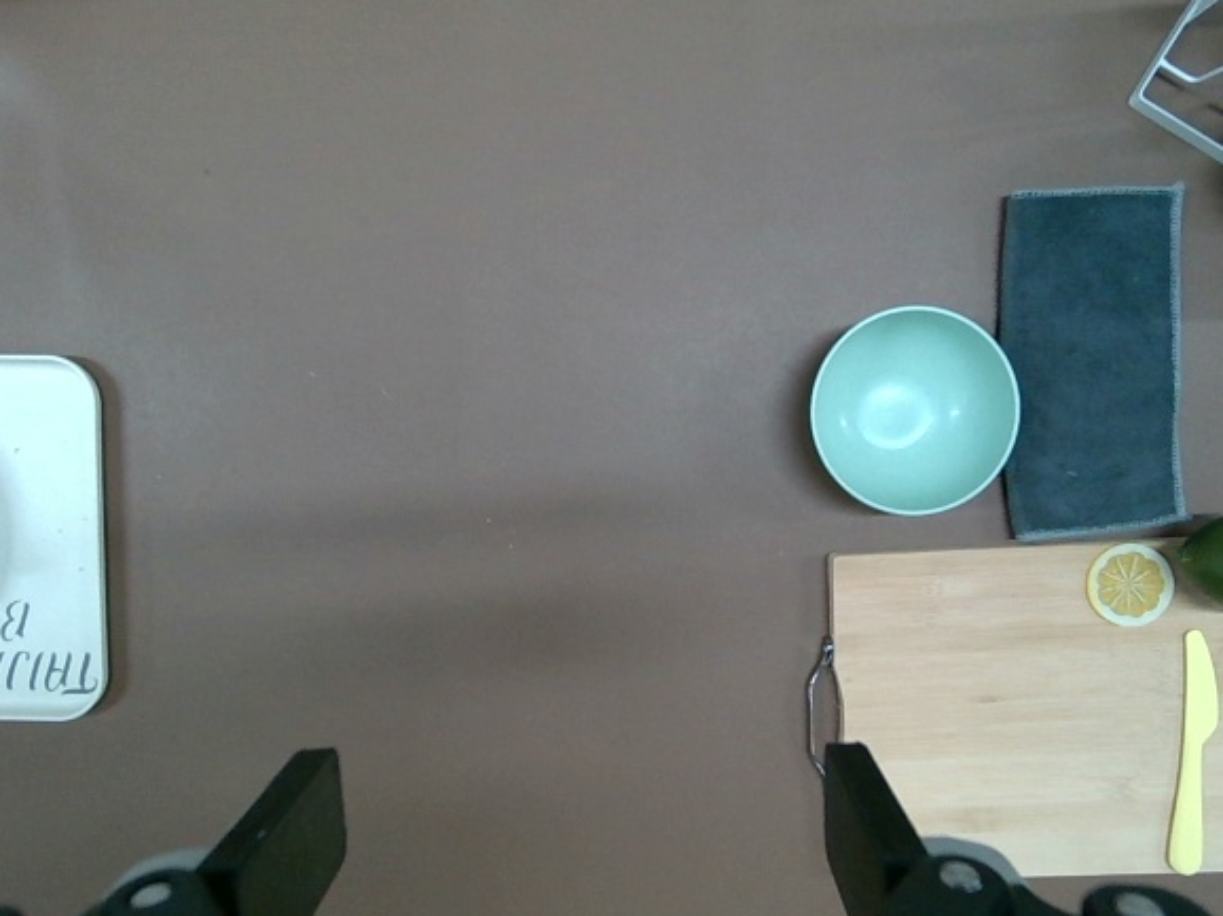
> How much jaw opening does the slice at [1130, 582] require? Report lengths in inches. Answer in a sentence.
I'd put it at 2.3 in.
